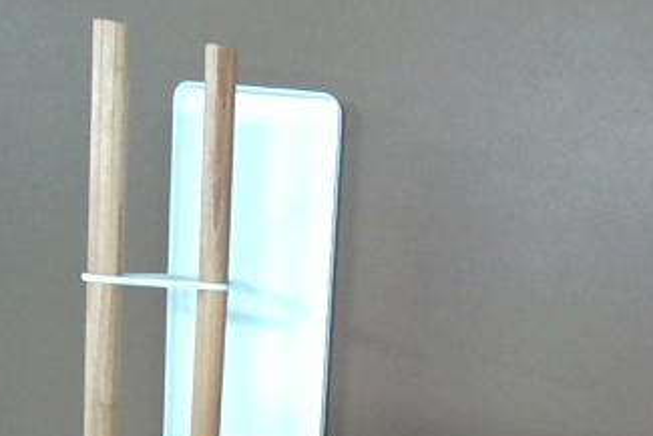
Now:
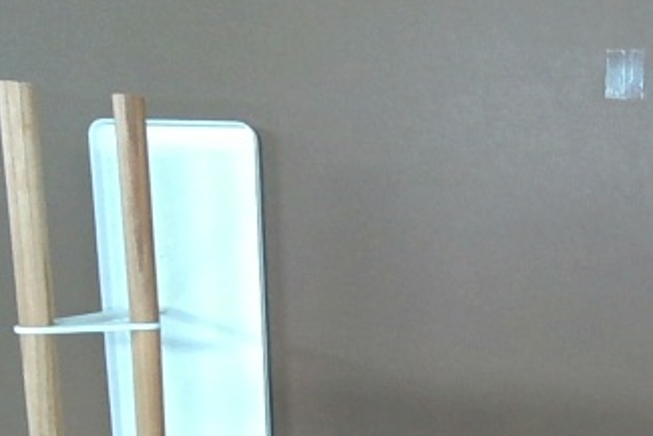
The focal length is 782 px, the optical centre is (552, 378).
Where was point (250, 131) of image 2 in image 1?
[335, 103]
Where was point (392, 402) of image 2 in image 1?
[454, 395]
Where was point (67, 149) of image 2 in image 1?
[151, 109]
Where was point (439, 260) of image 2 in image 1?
[516, 249]
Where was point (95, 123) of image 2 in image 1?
[181, 85]
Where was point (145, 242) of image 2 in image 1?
[222, 199]
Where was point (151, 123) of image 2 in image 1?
[239, 84]
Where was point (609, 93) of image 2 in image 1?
out of view
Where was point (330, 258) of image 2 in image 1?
[404, 239]
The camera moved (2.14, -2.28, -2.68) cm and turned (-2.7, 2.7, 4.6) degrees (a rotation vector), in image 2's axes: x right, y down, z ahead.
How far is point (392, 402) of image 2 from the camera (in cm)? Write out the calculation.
Match in image 1: (454, 395)
Lens distortion: small
Corrected for the turn = (454, 395) rotated by (2.7, -2.7, -4.6) degrees = (417, 368)
Shift in y = 368 - 402 = -34 px
Pixels from centre = 368 - 378 = -10 px
Depth = (focal length * move down - pixels from centre * move ahead) / shift = (782 * (-2.28) - (-10) * (-2.68)) / (-34) = (-1782.96 - 26.8) / (-34) = -1809.76 / (-34) = 53.2 cm
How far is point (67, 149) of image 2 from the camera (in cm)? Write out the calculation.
Match in image 1: (151, 109)
Lens distortion: too large to triangulate
Estimated depth: about 49.9 cm
